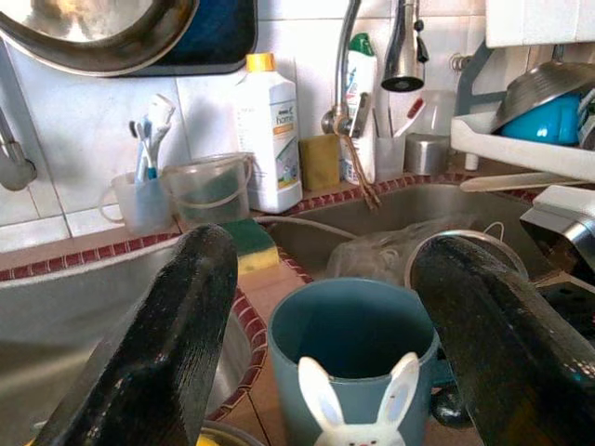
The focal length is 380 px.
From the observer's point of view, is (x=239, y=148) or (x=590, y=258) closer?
(x=590, y=258)

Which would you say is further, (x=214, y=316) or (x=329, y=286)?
(x=329, y=286)

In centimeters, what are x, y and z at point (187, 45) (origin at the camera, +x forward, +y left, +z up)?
(49.5, 15.0, 23.0)

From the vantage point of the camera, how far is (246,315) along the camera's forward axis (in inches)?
14.15

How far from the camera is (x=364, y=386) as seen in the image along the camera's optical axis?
15.8 cm

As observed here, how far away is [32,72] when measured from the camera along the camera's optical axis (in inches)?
18.55

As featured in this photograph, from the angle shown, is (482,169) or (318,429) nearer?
(318,429)

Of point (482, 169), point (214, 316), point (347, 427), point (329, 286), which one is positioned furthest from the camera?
point (482, 169)

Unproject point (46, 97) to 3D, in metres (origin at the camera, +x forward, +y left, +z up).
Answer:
(0.484, 0.331, 0.158)

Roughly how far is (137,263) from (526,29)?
2.156ft

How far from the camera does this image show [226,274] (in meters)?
0.093

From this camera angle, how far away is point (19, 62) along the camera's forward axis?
0.463 metres

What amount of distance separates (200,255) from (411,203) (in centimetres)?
66.7

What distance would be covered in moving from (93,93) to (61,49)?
0.080 metres

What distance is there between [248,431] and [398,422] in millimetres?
114

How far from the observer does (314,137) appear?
2.124 feet

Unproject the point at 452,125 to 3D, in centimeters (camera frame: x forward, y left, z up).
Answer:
(70.4, -28.8, 17.6)

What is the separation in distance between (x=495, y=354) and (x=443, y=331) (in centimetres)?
2.1

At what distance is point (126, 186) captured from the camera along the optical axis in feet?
1.656

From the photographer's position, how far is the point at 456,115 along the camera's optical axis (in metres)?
0.724

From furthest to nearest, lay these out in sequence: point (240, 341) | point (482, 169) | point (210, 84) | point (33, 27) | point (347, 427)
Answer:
point (482, 169) → point (210, 84) → point (33, 27) → point (240, 341) → point (347, 427)

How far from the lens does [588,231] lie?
0.566 feet

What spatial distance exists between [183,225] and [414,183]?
1.388 ft
